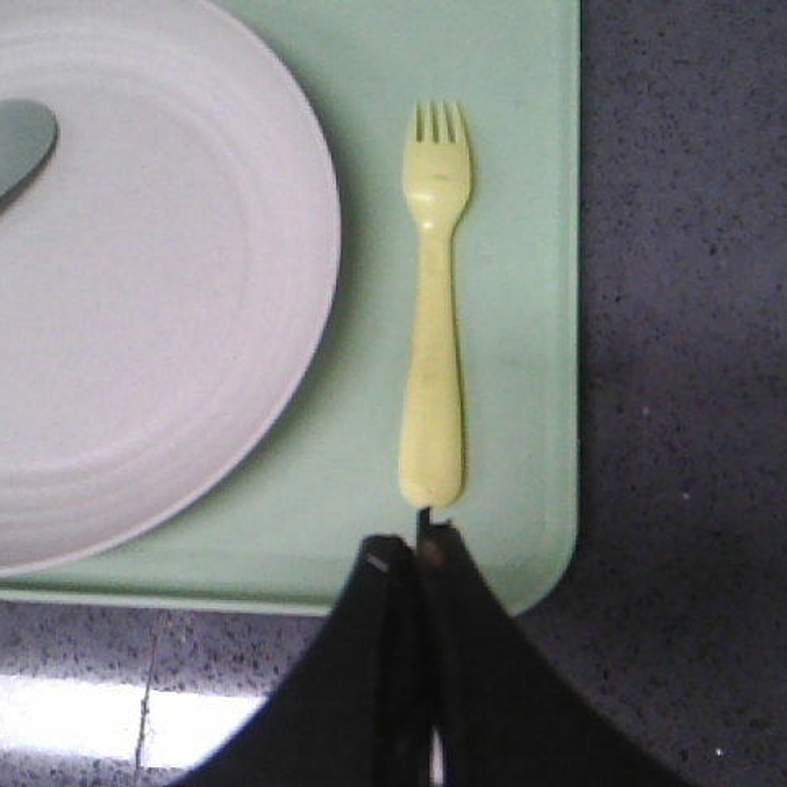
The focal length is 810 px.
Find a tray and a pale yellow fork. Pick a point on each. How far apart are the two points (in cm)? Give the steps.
Tray: at (266, 545), depth ≈ 27.8 cm
Pale yellow fork: at (438, 172), depth ≈ 30.0 cm
Difference in the image plane ≈ 14.6 cm
Depth difference = 30.0 - 27.8 = 2.2 cm
Total distance = √(difference in the image plane² + depth difference²) = √(14.6² + 2.2²) = 14.8 cm
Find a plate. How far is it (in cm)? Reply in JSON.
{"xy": [110, 345], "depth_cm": 29.4}
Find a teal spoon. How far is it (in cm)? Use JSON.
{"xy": [0, 143], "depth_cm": 29.9}
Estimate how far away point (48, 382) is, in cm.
29.2
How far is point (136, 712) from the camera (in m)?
0.268
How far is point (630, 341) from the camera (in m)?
0.292
